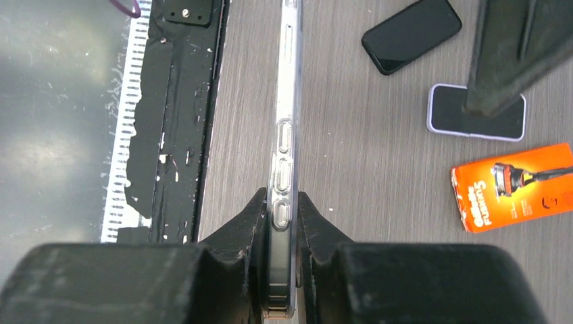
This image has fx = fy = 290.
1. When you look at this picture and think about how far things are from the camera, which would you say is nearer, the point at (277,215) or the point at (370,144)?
the point at (277,215)
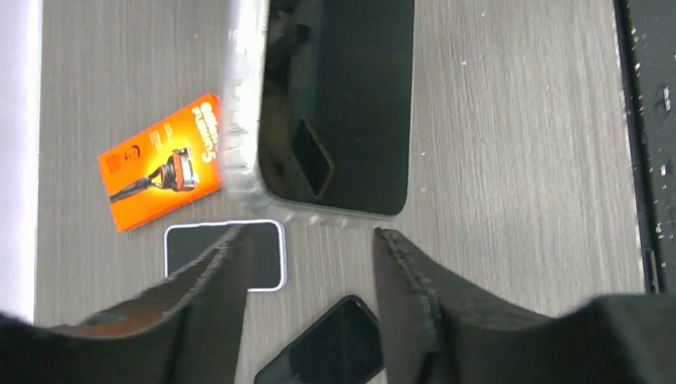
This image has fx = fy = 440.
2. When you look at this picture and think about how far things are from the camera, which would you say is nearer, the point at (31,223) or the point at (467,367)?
the point at (467,367)
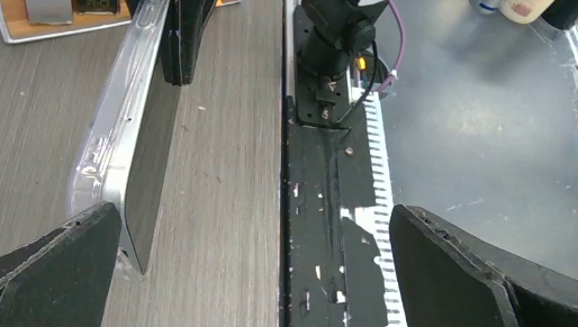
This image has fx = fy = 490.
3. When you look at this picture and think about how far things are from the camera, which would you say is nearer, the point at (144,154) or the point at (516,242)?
the point at (144,154)
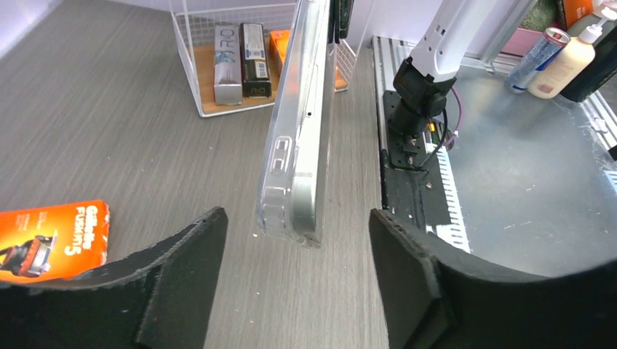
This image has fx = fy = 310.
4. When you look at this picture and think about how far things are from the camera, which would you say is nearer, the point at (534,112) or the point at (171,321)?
the point at (171,321)
